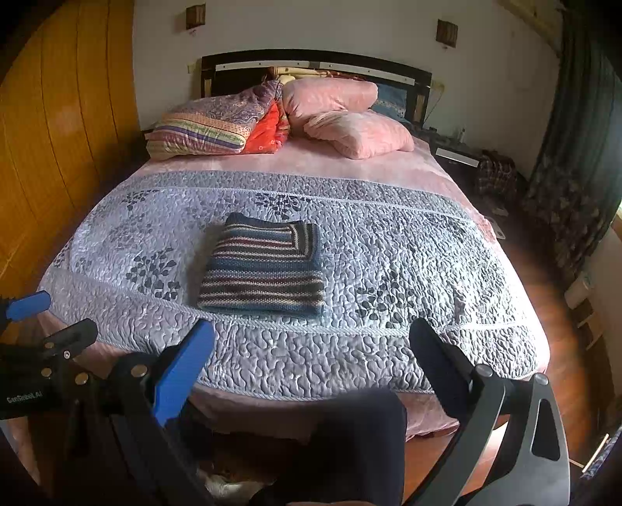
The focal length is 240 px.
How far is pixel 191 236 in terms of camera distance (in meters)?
0.581

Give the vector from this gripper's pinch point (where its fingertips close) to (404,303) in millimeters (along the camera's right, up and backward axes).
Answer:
(201, -67, -364)

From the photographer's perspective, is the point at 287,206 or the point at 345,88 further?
the point at 345,88

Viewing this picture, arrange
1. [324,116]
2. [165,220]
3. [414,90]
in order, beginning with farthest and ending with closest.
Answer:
[414,90] > [324,116] > [165,220]

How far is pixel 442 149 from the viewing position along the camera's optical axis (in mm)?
1499

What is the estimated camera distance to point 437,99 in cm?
146.5

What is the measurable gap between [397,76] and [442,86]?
1.361ft

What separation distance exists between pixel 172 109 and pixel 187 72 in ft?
3.485

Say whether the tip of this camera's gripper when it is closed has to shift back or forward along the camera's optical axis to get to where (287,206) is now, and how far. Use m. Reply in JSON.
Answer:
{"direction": "forward", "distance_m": 0.581}

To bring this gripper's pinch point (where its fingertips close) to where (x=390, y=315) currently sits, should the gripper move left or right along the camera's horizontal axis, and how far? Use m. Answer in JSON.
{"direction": "right", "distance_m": 0.162}

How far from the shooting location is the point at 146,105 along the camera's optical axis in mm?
1587

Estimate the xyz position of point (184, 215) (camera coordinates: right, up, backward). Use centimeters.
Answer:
(-38.5, 12.4, -64.4)

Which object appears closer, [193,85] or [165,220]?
[165,220]

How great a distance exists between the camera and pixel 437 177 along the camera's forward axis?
3.436 feet

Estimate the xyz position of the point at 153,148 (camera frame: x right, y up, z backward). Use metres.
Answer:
(-0.769, 0.527, -0.893)

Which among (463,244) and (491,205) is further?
(491,205)

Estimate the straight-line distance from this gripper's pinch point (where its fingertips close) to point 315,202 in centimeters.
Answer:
63.9

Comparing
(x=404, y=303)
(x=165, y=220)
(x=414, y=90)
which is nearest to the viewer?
(x=404, y=303)

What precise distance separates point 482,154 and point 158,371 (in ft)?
7.846

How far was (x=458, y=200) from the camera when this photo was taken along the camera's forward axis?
91.4 centimetres

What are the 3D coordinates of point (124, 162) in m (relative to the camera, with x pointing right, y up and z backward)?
(-1.927, 0.973, -1.769)

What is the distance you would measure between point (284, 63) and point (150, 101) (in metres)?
1.369

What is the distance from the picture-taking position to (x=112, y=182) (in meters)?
1.670

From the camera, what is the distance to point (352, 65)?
1365 mm

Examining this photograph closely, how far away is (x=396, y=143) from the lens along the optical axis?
3.524ft

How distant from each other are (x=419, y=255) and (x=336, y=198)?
0.327 m

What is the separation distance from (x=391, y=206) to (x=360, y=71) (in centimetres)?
136.9
